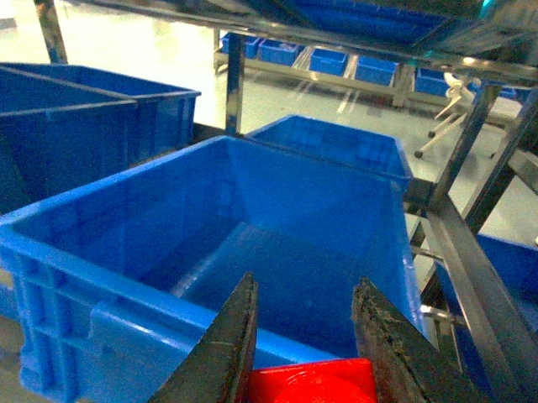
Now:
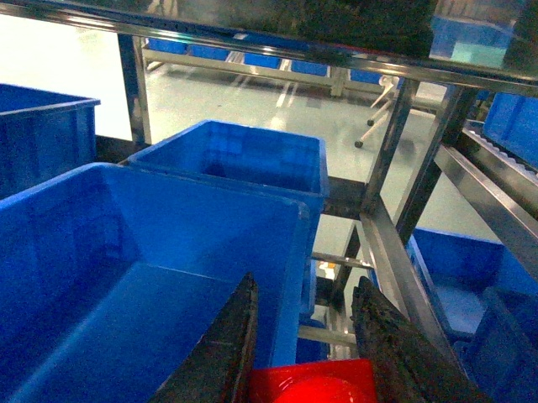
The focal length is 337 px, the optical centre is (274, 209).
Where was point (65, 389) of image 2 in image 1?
[205, 299]
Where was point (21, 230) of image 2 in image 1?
[181, 178]
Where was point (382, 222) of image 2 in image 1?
[449, 219]
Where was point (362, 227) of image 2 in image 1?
[428, 223]
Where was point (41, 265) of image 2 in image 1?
[185, 209]
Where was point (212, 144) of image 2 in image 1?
[294, 136]
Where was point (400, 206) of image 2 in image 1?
[467, 207]
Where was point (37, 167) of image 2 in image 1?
[153, 145]
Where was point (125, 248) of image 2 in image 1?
[234, 210]
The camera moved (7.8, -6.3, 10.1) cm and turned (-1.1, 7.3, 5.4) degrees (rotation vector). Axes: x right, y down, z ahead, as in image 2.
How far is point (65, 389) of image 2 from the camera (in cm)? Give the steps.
In image 1: (205, 299)
Lens distortion: small
With the camera's turn undone = (205, 299) rotated by (1.1, -7.3, -5.4) degrees = (168, 303)
Parallax in x = 168 - 65 = 103 px
Pixels from centre = 168 - 274 = -106 px
Depth = (focal length * move right - pixels from centre * move ahead) / parallax = (337 * 7.8 - (-106) * 10.1) / 103 = (2628.6 - (-1070.6)) / 103 = 3699.2 / 103 = 35.9 cm
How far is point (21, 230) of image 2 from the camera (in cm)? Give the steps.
In image 1: (181, 178)
Lens distortion: small
With the camera's turn undone = (181, 178) rotated by (1.1, -7.3, -5.4) degrees = (130, 181)
Parallax in x = 130 - 21 = 109 px
Pixels from centre = 130 - 274 = -144 px
Depth = (focal length * move right - pixels from centre * move ahead) / parallax = (337 * 7.8 - (-144) * 10.1) / 109 = (2628.6 - (-1454.4)) / 109 = 4083 / 109 = 37.5 cm
